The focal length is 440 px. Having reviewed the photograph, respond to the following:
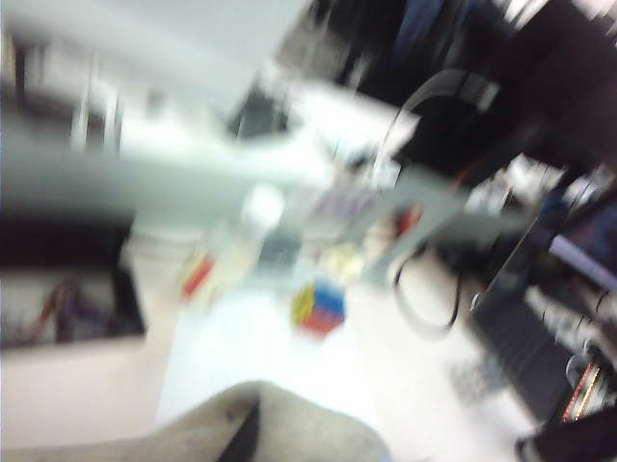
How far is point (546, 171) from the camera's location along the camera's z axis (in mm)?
1322

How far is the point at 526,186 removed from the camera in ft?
4.19

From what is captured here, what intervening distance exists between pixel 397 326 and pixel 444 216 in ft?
0.70

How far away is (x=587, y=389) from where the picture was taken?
1.02 metres

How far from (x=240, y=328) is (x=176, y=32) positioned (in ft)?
1.23

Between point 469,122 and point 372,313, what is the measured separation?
50.6 cm

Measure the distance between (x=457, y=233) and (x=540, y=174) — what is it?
475 millimetres

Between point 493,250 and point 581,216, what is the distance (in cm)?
23.2

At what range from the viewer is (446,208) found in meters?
0.76

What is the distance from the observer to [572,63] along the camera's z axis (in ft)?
3.01

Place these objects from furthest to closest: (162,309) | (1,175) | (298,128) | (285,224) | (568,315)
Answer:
(568,315)
(298,128)
(285,224)
(162,309)
(1,175)

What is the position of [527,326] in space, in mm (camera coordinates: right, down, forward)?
(511, 229, 1065)

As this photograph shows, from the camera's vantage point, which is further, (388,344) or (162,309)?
(388,344)

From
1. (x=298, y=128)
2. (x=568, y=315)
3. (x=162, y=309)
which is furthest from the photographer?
(x=568, y=315)

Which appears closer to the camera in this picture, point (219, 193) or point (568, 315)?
point (219, 193)

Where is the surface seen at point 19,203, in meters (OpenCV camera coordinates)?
(-0.306, -0.030, 0.453)

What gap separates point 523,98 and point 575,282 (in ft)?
2.88

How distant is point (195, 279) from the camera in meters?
0.50

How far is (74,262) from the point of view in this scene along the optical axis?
0.50m

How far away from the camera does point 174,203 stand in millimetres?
545

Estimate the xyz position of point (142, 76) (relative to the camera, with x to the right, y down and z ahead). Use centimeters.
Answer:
(-21.3, -19.1, 53.8)

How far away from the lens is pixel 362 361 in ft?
2.22

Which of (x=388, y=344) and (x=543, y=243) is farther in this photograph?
(x=543, y=243)
